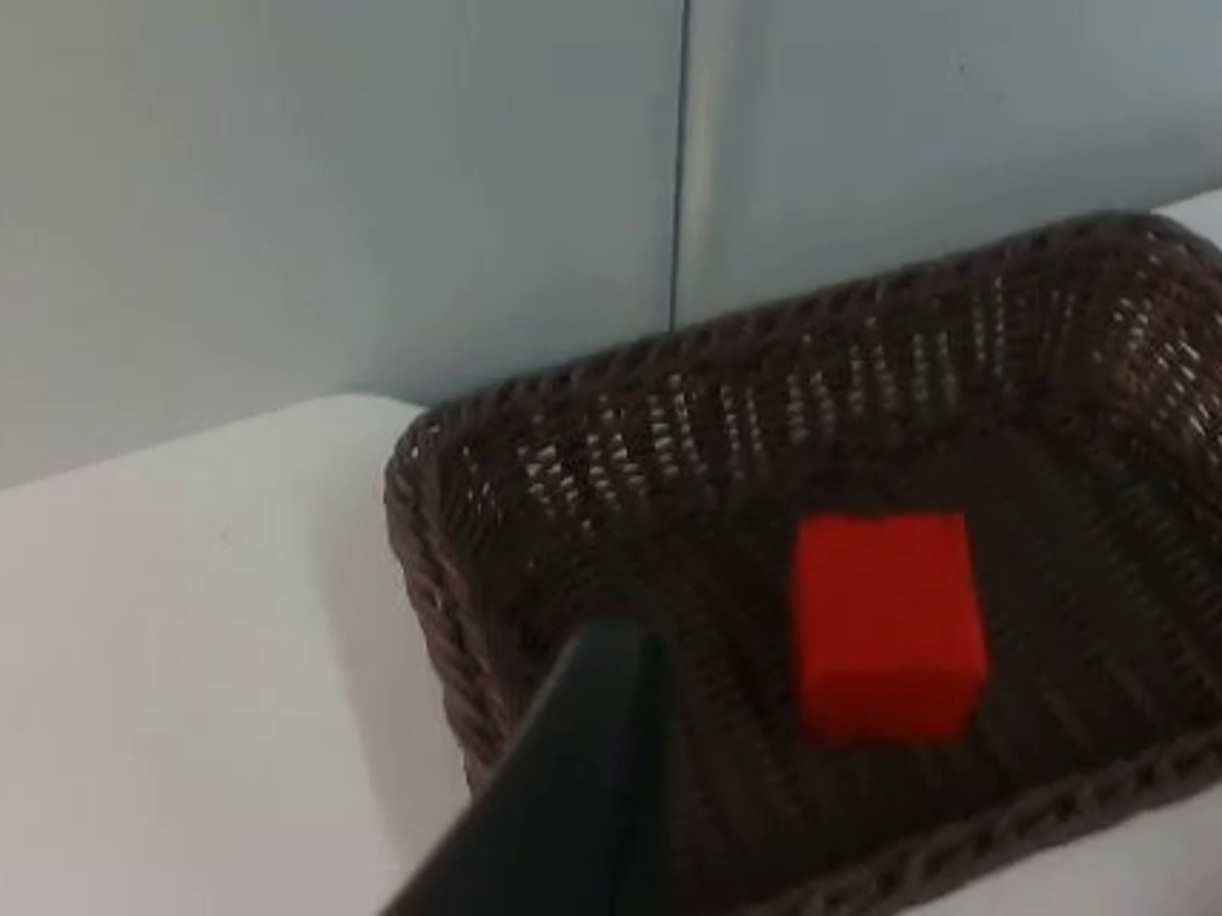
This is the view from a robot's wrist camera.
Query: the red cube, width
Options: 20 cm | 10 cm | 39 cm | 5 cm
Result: 5 cm
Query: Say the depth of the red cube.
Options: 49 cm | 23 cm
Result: 49 cm
